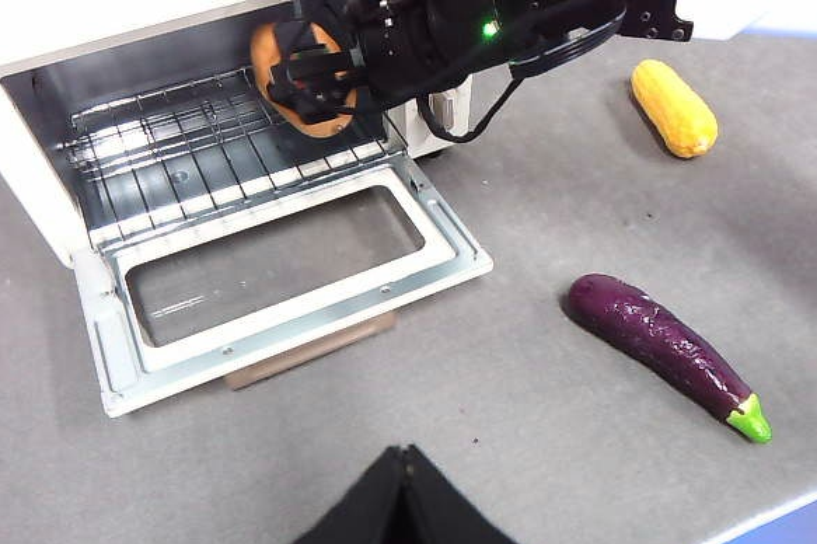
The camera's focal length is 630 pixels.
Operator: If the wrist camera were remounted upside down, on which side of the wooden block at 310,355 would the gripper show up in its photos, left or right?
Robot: left
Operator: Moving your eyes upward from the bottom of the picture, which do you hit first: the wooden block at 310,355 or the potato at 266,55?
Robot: the wooden block
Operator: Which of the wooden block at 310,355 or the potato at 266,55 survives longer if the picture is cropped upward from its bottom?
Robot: the potato
